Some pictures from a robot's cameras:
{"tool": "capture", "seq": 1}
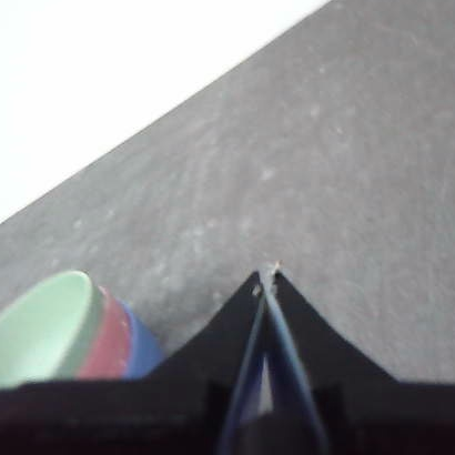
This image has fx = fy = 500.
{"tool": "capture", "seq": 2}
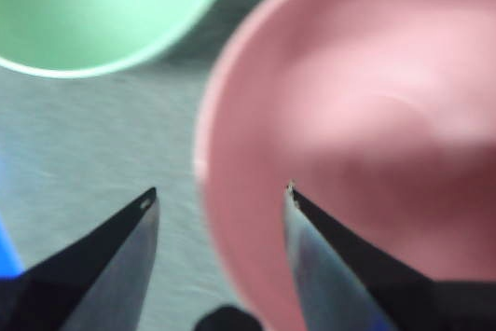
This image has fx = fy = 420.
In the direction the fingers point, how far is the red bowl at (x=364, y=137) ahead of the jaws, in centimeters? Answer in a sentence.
Along where the gripper points, the separation between its tips and the red bowl at (x=364, y=137) is 9.0 cm.
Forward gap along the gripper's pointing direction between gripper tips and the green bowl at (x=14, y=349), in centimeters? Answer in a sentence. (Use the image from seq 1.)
Looking down the gripper's axis, the fingertips are behind the green bowl at (x=14, y=349) by 20.6 cm.
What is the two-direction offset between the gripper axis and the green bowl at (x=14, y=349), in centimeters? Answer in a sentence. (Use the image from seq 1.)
Aiming the tool tip at the green bowl at (x=14, y=349) without moving forward requires 19.0 cm to the left and 18.0 cm down.
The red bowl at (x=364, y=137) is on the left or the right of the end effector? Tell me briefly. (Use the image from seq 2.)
The red bowl at (x=364, y=137) lies to the gripper's right.
